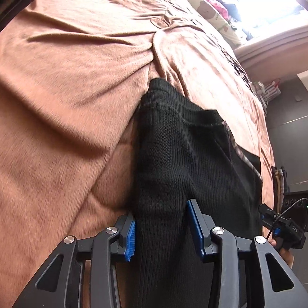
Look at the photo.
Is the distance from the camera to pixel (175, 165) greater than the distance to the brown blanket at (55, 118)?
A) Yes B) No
A
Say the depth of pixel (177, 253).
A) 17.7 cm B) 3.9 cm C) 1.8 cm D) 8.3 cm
D
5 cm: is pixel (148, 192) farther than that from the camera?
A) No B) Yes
B
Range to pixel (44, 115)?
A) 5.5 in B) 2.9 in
B
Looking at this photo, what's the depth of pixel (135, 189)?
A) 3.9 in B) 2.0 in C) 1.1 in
A
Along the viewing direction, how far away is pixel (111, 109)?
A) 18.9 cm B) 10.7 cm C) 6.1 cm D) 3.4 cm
B
